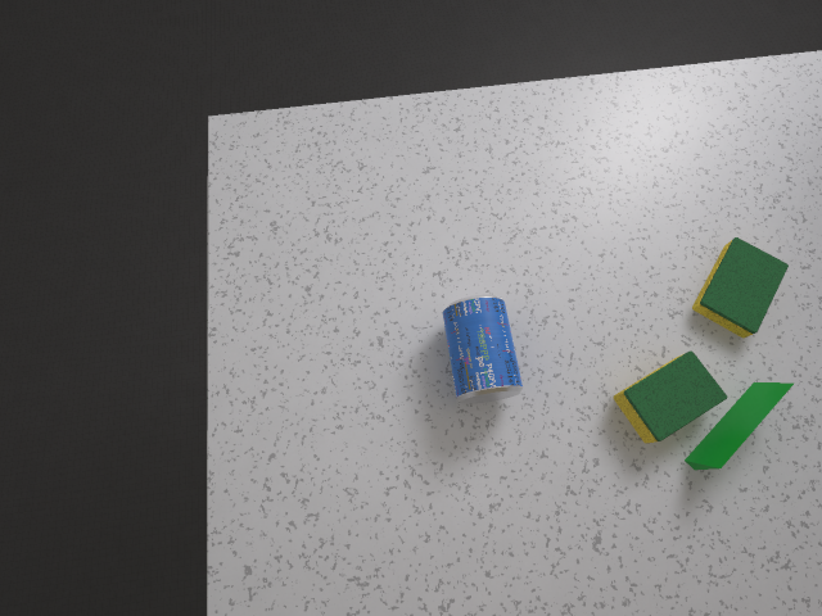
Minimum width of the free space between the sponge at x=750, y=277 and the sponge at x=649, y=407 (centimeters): 6.8
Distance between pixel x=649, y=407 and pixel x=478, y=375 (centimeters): 19.6
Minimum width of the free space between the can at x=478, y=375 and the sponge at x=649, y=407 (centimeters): 11.4
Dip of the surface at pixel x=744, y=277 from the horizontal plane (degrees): 0
